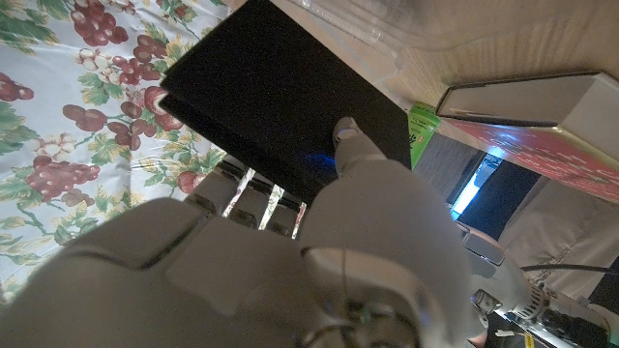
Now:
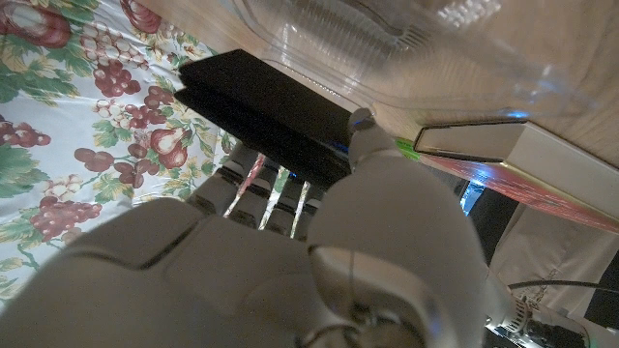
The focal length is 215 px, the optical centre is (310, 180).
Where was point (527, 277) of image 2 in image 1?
[537, 255]
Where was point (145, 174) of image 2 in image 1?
[142, 136]
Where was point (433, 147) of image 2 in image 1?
[461, 110]
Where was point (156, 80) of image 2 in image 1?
[145, 28]
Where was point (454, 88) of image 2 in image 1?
[507, 24]
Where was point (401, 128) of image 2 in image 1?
[422, 88]
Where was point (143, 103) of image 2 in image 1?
[133, 56]
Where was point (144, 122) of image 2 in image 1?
[136, 77]
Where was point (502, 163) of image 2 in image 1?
[555, 128]
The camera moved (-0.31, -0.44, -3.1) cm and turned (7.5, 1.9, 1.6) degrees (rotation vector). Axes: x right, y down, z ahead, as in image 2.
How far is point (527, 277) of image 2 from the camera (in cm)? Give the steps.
Same point in image 1: (537, 255)
Lens distortion: small, but non-square pixels can throw off triangulation
Depth by eye ≈ 88.6 cm
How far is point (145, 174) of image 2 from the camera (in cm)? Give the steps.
Same point in image 1: (142, 136)
Lens distortion: small
Corrected for the turn = (142, 136) rotated by (-7.5, -1.9, -1.6) degrees = (132, 169)
Disparity in x = 132 − 145 = -13 px
Pixels from centre = 132 − 310 = -178 px
Depth = (focal length × move right − pixels from centre × move ahead) ÷ disparity = (215 × (-0.31) − (-178) × (-3.1)) ÷ (-13) = (-66.65 − 551.8) ÷ (-13) = -618.45 ÷ (-13) = 47.6 cm
